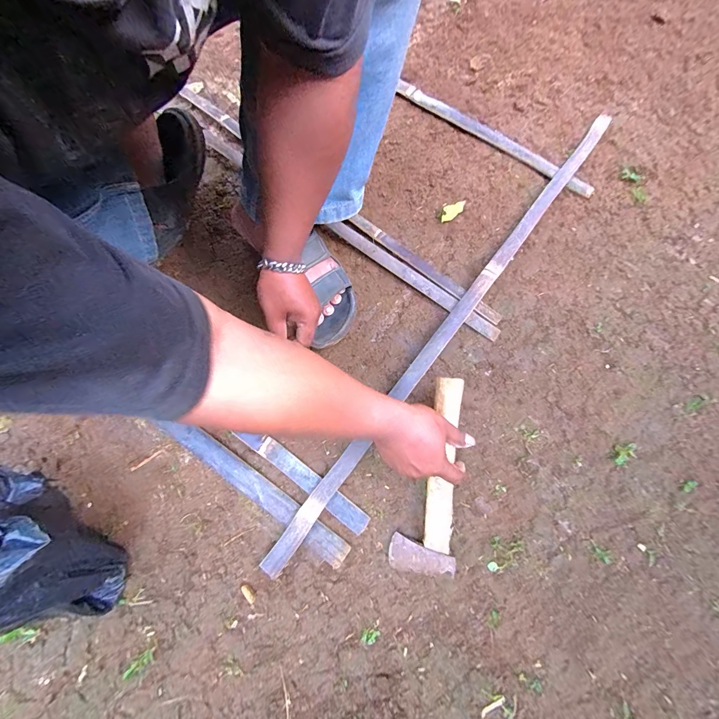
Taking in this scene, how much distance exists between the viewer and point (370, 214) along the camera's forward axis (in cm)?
62.3

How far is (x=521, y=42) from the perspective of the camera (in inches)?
29.80

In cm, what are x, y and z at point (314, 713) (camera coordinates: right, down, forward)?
(-5.7, 45.2, 41.6)

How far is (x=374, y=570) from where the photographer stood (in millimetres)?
460

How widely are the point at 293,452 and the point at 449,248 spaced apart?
0.447m

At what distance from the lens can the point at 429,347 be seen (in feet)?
1.701

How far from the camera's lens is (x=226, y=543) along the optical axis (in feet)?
1.519

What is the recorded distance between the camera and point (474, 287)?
1.792 feet

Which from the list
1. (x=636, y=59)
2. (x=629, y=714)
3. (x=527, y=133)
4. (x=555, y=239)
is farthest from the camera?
(x=636, y=59)

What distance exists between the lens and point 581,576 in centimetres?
45.9

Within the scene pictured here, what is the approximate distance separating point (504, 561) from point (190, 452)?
484 millimetres

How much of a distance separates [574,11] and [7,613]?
4.913 feet

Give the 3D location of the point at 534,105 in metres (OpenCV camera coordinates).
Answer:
(0.372, -0.541, 0.693)

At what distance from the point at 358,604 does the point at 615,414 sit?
487 mm

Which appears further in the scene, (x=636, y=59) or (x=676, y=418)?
(x=636, y=59)

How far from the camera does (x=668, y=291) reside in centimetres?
57.8

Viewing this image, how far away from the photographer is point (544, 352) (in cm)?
54.8

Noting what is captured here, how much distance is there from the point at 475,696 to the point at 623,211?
0.828m

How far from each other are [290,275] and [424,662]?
0.545 metres

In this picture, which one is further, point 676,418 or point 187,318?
point 676,418

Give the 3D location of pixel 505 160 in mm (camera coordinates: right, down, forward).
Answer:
(292, -396, 648)

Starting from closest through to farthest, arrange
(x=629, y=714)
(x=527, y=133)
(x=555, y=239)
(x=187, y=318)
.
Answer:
(x=187, y=318) < (x=629, y=714) < (x=555, y=239) < (x=527, y=133)

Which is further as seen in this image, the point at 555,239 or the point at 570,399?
the point at 555,239
